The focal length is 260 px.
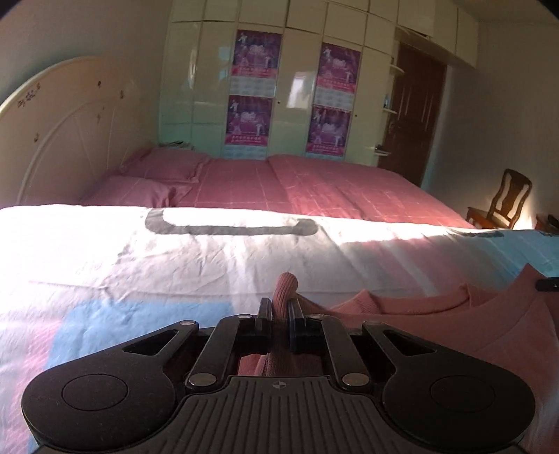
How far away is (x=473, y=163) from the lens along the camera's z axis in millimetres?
2370

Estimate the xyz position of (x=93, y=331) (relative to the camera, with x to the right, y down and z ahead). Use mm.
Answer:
(-149, 69, 162)

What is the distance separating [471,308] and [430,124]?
3.473 metres

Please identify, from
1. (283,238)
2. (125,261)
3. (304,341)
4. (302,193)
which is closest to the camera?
(304,341)

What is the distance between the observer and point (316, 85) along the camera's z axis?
1.957 m

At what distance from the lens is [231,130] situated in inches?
79.50

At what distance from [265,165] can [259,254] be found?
1392 mm

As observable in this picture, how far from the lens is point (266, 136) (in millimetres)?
2110

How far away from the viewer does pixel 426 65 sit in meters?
2.312

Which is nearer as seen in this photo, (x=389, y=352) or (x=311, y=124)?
(x=389, y=352)

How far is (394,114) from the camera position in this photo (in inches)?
102.48

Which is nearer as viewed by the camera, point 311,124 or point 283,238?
point 283,238

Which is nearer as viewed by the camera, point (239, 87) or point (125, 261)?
point (125, 261)

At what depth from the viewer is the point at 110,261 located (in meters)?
0.234

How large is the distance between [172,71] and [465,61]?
316.2 cm

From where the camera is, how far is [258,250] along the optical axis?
0.966 ft

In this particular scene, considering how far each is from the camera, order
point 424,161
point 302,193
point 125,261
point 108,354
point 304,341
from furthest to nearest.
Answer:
1. point 424,161
2. point 302,193
3. point 125,261
4. point 304,341
5. point 108,354

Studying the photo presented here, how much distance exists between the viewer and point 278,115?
2.041 metres

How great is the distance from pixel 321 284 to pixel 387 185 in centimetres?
139.0

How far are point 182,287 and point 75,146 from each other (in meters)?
0.911

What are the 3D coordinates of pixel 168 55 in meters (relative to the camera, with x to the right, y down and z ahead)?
(-0.889, -1.505, 1.548)

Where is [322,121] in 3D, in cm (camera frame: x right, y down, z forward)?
(37.4, -110.6, 214.4)

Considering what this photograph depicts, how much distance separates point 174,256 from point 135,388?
0.723ft
